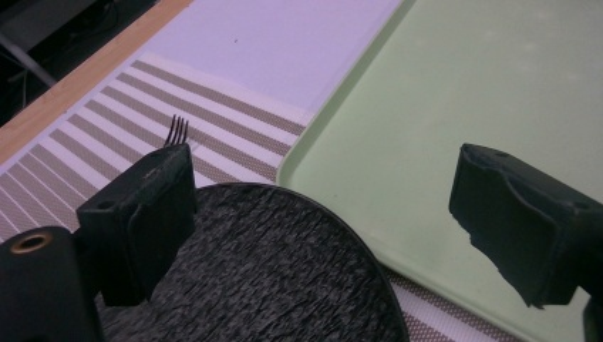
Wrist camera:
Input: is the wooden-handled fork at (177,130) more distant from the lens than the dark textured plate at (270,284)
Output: yes
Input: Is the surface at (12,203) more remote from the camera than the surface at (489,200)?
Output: yes
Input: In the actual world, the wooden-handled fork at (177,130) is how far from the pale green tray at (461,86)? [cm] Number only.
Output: 25.1
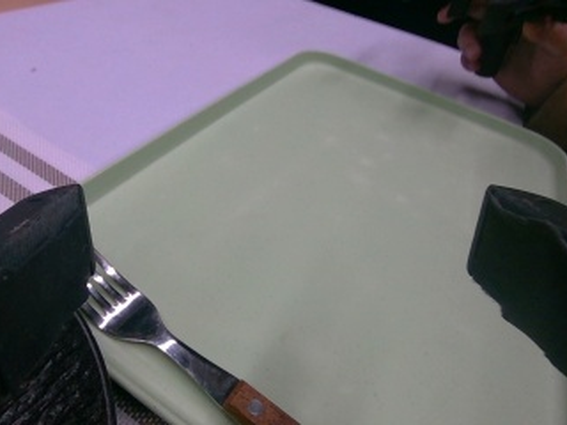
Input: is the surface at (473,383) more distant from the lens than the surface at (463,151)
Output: no
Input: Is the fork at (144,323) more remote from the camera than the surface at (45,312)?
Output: yes
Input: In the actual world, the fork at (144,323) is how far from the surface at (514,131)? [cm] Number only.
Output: 37.7
